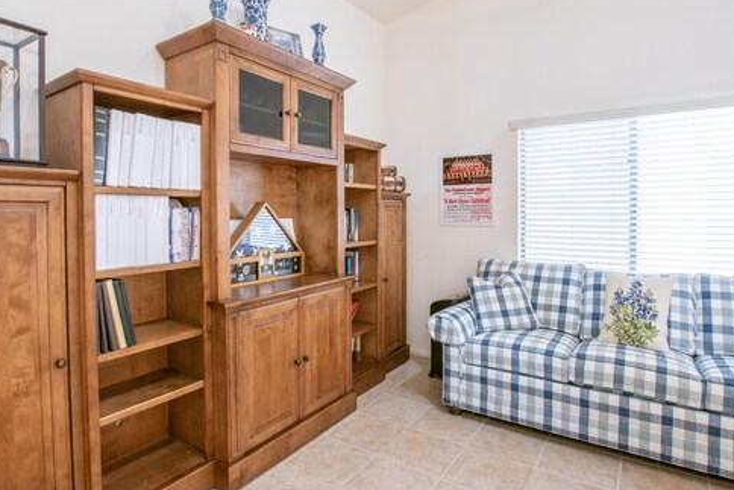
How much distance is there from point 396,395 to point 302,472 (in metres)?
1.15

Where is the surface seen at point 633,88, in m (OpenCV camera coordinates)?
(1.89, -1.13, 3.26)

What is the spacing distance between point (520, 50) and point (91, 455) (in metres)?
3.84

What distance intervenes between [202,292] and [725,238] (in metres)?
3.29

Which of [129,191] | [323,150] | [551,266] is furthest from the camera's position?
[551,266]

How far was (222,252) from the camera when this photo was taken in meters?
2.06

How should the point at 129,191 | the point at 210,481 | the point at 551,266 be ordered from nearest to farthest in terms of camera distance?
1. the point at 129,191
2. the point at 210,481
3. the point at 551,266

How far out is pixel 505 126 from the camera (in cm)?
369

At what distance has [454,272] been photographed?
13.1 ft

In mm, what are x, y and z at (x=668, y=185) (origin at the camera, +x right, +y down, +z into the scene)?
(2074, -422, 3215)

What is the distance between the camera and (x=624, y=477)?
7.91ft

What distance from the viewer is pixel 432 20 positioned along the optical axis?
3.91 m

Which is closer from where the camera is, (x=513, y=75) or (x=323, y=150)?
(x=323, y=150)

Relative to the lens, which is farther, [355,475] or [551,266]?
[551,266]

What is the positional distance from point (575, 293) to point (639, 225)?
2.32ft

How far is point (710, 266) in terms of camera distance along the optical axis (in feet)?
10.3

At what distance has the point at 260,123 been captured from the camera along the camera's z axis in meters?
2.23

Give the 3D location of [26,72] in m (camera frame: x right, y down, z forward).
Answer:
(-1.41, -0.71, 1.66)

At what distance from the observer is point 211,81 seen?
1982 millimetres

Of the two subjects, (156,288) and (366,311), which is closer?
(156,288)

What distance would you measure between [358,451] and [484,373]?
93 centimetres

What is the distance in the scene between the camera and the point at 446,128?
393 centimetres

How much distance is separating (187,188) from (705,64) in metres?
3.39
